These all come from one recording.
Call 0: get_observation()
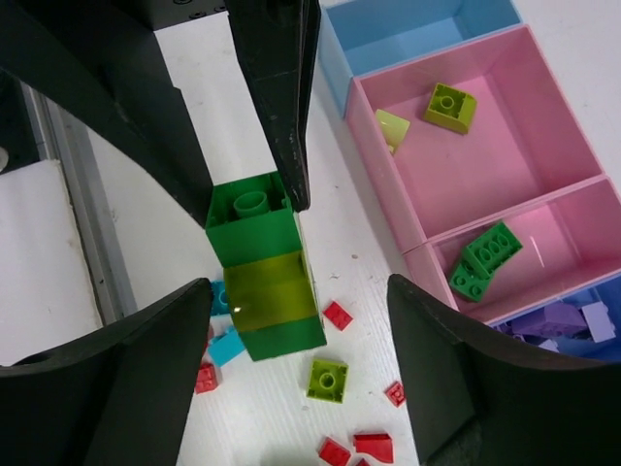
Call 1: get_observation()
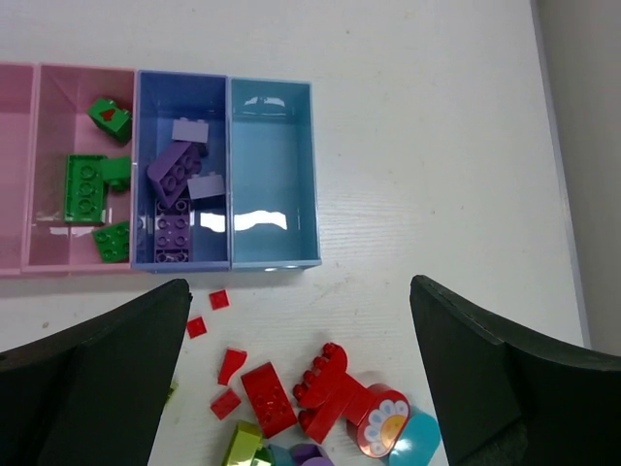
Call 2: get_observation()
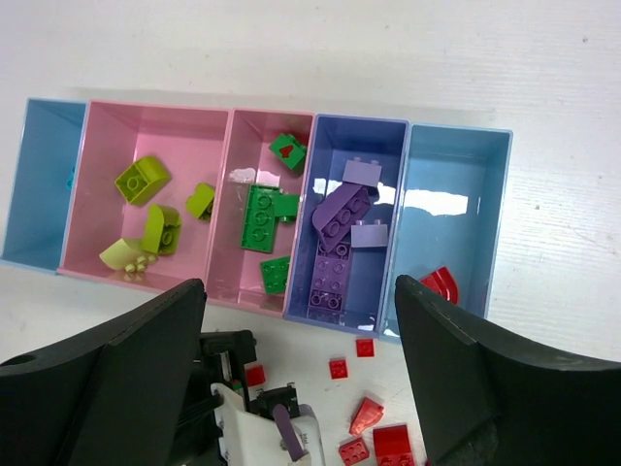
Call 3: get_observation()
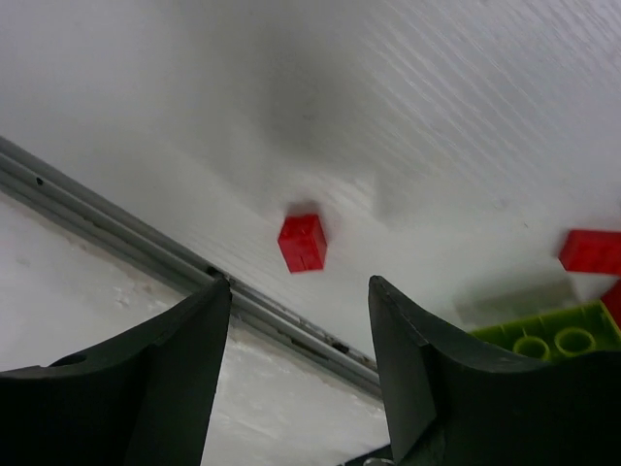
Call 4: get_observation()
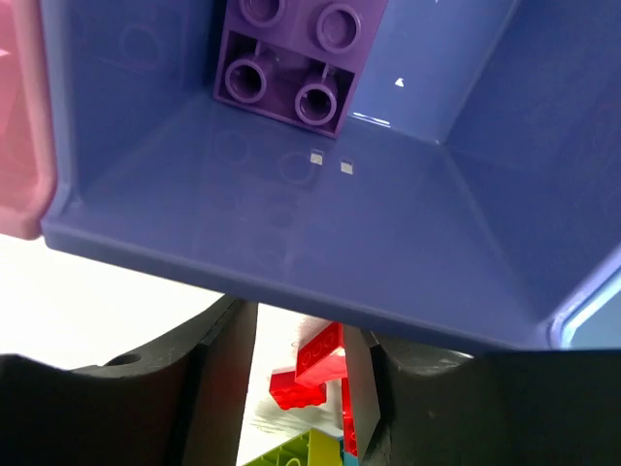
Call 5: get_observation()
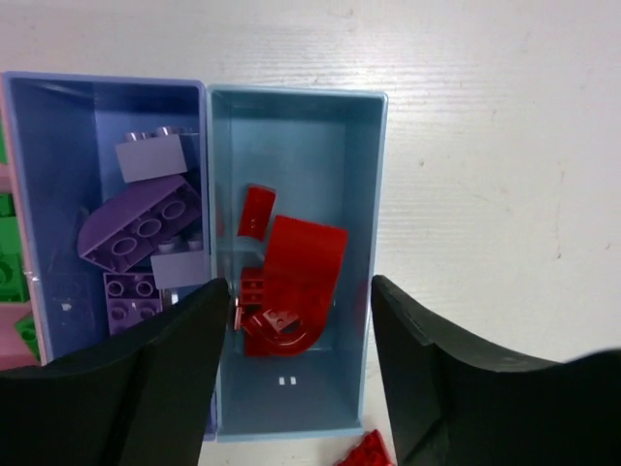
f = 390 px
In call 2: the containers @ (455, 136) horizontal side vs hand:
right
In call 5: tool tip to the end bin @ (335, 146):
10.9 cm
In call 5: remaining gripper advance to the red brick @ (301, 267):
4.5 cm
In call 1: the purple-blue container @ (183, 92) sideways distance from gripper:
left by 11.1 cm
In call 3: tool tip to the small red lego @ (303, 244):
2.0 cm
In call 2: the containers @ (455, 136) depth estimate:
30.0 cm
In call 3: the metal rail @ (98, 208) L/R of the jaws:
left
